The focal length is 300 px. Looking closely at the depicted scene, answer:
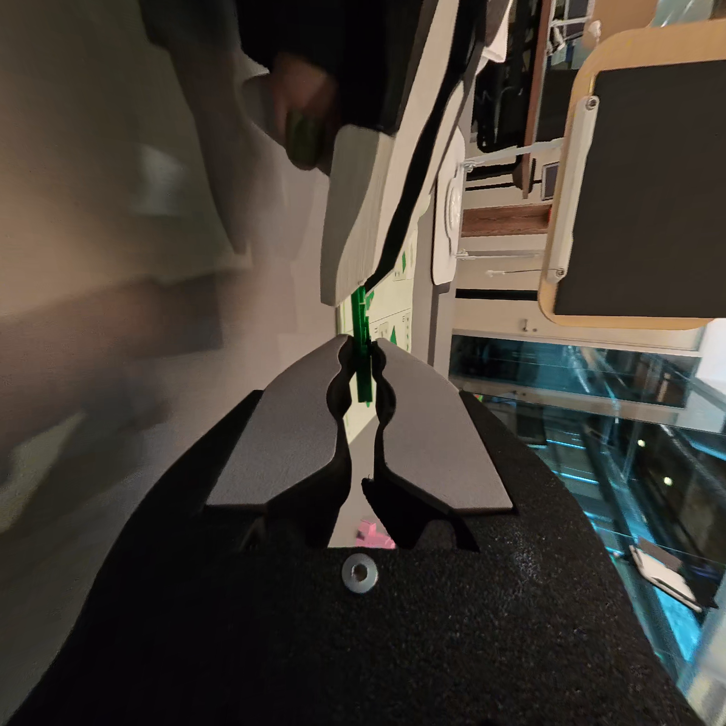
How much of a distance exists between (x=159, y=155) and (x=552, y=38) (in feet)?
7.61

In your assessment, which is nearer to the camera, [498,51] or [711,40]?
[711,40]

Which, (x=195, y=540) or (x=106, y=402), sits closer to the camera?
(x=195, y=540)

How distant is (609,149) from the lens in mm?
376

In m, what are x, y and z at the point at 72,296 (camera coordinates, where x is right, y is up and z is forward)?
(-0.089, 0.020, 0.093)

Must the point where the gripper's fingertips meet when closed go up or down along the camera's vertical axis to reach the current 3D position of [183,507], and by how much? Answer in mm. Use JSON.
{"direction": "down", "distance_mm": 39}

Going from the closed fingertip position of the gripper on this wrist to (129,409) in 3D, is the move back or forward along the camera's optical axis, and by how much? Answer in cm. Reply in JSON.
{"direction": "back", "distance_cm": 3.2}

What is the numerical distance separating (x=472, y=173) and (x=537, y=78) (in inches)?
19.88

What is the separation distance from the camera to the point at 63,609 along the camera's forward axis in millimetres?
101

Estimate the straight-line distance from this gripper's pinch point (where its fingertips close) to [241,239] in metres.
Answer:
0.08

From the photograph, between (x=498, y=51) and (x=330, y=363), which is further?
(x=498, y=51)

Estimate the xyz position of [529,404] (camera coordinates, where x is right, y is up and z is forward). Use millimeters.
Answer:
(2197, -540, 4008)

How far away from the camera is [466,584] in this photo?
48mm

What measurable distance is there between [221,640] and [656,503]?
573.7 cm

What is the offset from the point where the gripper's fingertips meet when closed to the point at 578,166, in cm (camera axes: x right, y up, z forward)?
(26.6, 23.2, 23.2)

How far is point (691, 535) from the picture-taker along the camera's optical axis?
332.8cm

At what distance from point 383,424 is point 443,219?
44.3cm

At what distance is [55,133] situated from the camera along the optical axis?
0.280 feet

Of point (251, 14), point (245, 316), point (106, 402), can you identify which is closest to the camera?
point (251, 14)

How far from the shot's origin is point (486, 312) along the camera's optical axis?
375.7 centimetres

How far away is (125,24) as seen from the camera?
96mm

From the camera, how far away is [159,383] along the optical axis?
12.0 centimetres

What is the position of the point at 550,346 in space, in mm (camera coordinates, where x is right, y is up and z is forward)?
(2235, 196, 3627)

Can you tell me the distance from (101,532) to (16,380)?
0.199ft

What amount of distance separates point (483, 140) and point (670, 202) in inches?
88.79

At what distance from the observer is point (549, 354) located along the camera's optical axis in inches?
144.25

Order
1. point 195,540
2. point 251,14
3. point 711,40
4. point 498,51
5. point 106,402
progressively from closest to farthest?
point 195,540, point 251,14, point 106,402, point 711,40, point 498,51
